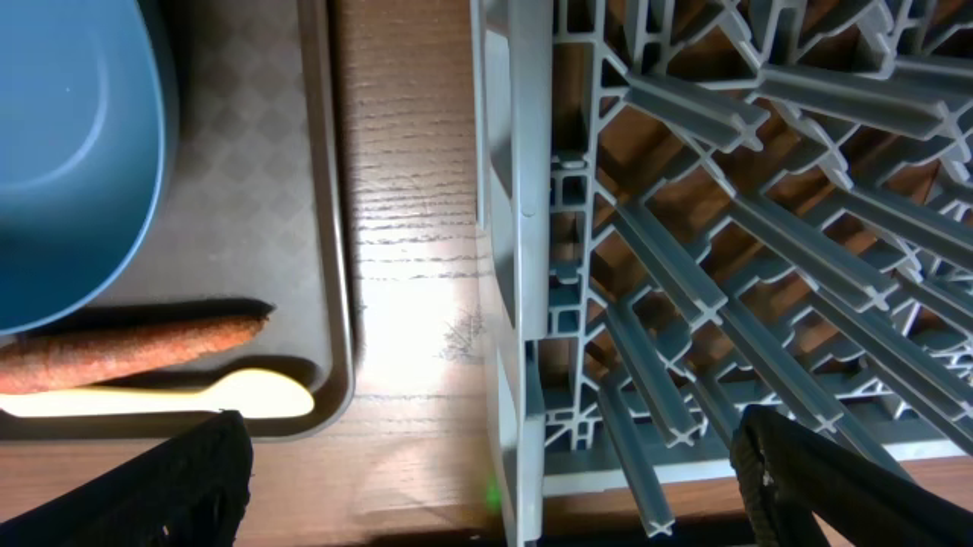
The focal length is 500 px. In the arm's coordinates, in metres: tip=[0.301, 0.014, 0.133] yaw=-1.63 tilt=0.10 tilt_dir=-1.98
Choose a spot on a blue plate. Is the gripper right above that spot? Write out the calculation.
Blue plate: at (88, 107)
Where the gripper would land: (454, 204)
Error right in the image: about -0.142 m
Error up in the image: about 0.045 m
Image right, in the arm's axes = (cos(yaw), sin(yaw)) = (cos(-1.63), sin(-1.63)) = (-0.059, -0.998)
Image up, in the arm's axes = (-sin(yaw), cos(yaw)) = (0.998, -0.059)
Move = error right * image right + error up * image up = -0.142 * (-0.059, -0.998) + 0.045 * (0.998, -0.059) = (0.053, 0.139) m
Target = tip + move = (0.301, 0.014) + (0.053, 0.139) = (0.354, 0.153) m
Length of the move = sqrt(0.053^2 + 0.139^2) = 0.149 m
Lined up (within 0.02 m)? 0.149 >= 0.02, so no
